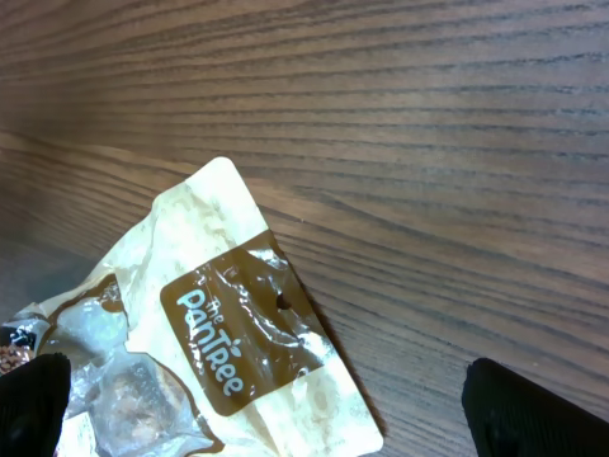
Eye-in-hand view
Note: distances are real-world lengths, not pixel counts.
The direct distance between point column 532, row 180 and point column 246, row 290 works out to 0.129 meters.
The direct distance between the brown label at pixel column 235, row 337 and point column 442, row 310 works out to 0.097 meters.
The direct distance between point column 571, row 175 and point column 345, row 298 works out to 0.097 meters.
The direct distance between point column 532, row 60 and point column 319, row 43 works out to 0.079 meters.
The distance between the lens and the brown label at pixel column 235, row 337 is 0.203 meters.
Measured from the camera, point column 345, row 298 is 0.188 meters away.
